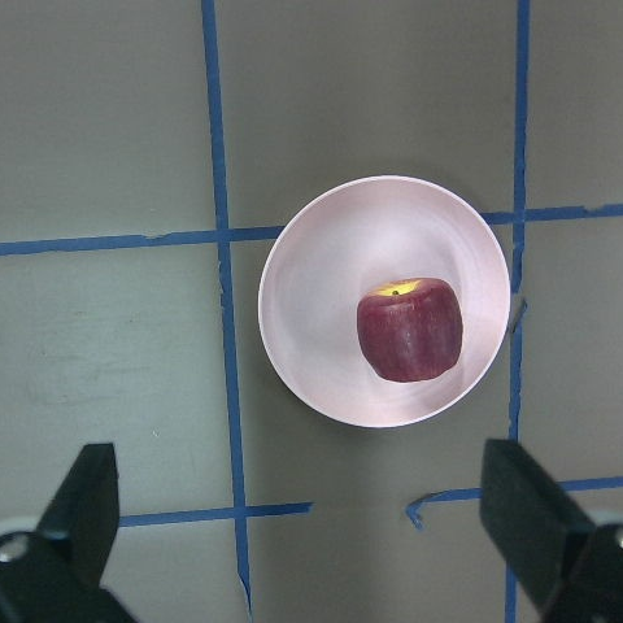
(1) During a right-to-left gripper sweep in the camera's view, is the apple reached before or after the gripper's present spot?
Solution: before
(2) Hit the apple sideways toward the nearest side edge of the frame. Which way is that, right or left?
Solution: right
